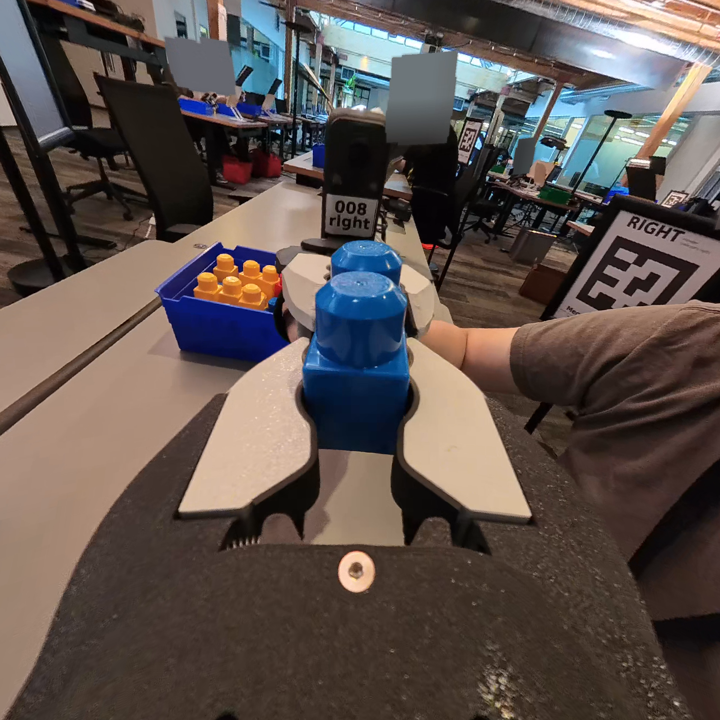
Report the depth value at the blue bin at (218, 331). A rough figure will do.
Answer:
43 cm
Which has the larger depth value, the point at (296, 412) or the table at (97, 409)?
Answer:
The table at (97, 409)
In terms of depth, which comes first from the camera: the point at (491, 394) or the point at (13, 682)?
Answer:
The point at (13, 682)
Tell me the distance between the camera and the point at (607, 194). A rough figure will do.
Answer:
467 cm
Quick one: depth of the point at (46, 336)? A rough figure will do.
Answer:
42 cm
What depth does the camera see the point at (12, 399) at? A rough figure will do.
Answer:
34 cm
please estimate depth for the point at (534, 5)
A rough figure will do.
Answer:
391 cm
